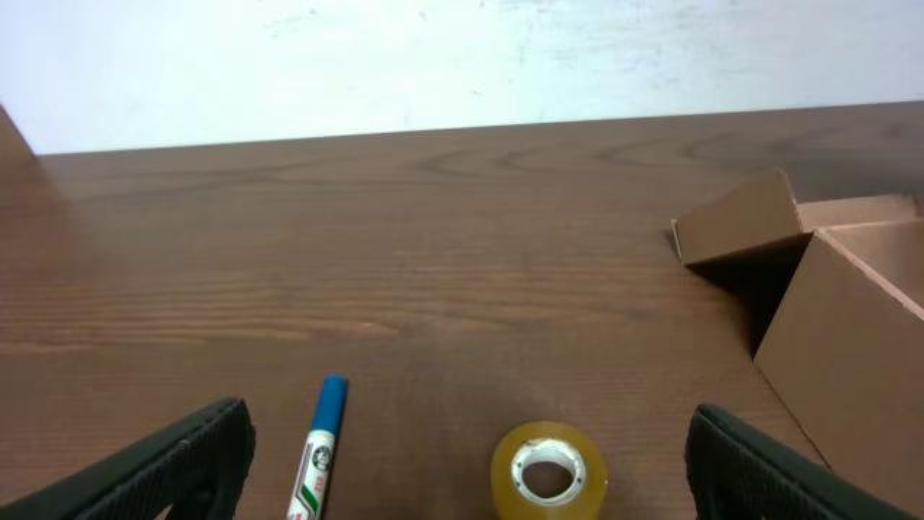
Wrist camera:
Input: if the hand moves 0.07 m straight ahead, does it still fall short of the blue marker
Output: yes
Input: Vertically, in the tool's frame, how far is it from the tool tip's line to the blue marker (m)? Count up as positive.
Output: -0.125
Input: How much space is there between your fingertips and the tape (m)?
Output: 0.160
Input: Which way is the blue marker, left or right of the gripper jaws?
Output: left
